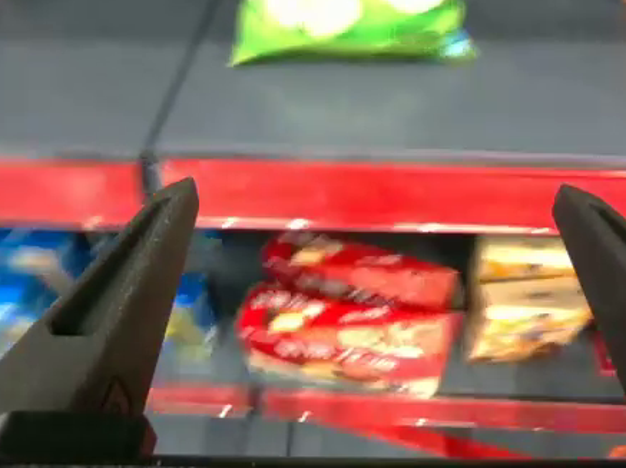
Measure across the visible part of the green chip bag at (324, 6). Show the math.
True span ≈ 15.2 cm
Endpoints: (241, 8), (461, 3)
Apparent span = √((461 - 241)² + (8 - 3)²) = 220 px
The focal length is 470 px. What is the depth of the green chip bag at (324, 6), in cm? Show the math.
Depth = focal length × true span / apparent span = 470 × 15.2 / 220 = 32.5 cm
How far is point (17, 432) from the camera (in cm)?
6.0
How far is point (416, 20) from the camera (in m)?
0.32
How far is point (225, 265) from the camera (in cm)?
69.7
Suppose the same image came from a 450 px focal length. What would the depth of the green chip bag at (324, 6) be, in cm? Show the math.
Depth = focal length × true span / apparent span = 450 × 15.2 / 220 = 31.1 cm
